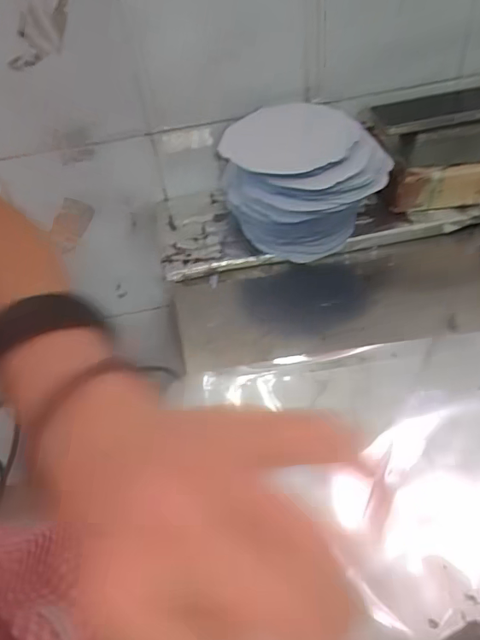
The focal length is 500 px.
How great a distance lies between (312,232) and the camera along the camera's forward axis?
0.57 m

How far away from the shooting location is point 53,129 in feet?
1.90

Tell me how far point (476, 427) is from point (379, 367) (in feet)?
0.32

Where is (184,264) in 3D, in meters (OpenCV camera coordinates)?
(-0.067, -0.067, 0.599)

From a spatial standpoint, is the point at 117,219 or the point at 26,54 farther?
the point at 117,219

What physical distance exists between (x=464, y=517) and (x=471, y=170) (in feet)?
1.26

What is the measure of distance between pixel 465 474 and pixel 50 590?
0.33m

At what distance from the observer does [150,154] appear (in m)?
0.62

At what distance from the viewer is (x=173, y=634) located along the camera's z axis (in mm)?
122

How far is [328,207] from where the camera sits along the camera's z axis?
527 mm

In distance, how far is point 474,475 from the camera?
0.41m

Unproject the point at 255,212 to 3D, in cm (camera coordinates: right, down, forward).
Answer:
(1.7, -11.9, 55.3)

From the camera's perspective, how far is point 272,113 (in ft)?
1.98

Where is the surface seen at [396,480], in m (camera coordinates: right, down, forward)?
(0.129, 0.132, 0.410)

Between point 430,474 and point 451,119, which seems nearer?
point 430,474

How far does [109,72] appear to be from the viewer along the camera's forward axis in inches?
27.17

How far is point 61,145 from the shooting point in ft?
1.96

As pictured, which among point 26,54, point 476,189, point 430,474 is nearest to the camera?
point 430,474

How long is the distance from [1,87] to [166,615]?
1.907 ft

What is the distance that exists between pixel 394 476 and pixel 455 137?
0.38 m

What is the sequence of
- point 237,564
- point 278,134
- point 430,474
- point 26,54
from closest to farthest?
point 237,564
point 430,474
point 26,54
point 278,134

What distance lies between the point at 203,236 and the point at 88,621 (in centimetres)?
52.4

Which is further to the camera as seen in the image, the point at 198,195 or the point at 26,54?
the point at 198,195
